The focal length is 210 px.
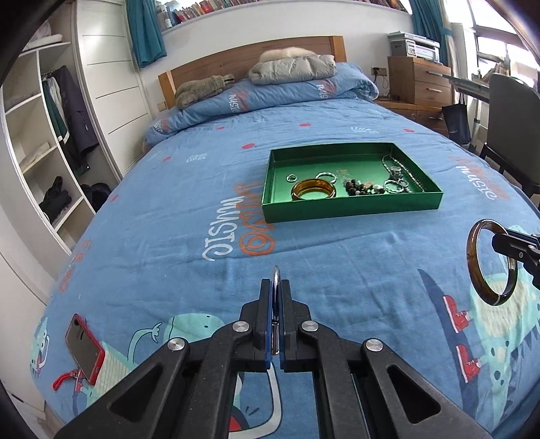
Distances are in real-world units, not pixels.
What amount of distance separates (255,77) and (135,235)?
3.812 ft

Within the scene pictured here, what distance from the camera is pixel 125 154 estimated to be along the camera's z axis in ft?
3.807

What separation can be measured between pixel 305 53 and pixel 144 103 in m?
1.433

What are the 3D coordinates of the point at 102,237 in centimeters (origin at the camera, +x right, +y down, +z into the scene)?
(-47.0, 2.0, 42.4)

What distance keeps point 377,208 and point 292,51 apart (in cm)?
136.7

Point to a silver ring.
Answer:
(276,304)

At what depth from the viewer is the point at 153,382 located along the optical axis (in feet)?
0.143

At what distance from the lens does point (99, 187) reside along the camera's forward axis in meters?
1.069

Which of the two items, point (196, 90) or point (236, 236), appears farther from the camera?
point (196, 90)

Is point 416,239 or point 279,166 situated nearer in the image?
point 416,239

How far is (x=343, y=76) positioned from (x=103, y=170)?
69.42 inches

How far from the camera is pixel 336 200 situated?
0.927ft

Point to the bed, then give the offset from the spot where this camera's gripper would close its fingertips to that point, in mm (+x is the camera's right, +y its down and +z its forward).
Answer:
(169,209), offset (-236, -80, 292)

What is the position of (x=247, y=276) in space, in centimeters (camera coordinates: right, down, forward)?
(-3.4, 5.8, 25.8)

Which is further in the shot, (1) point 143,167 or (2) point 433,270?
(1) point 143,167

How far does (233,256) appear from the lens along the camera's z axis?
284mm

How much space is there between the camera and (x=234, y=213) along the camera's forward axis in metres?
0.354

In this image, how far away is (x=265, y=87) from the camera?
1048 millimetres

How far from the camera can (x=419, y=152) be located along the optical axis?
0.431 m

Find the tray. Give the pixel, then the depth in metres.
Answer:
(351,211), 0.294 metres
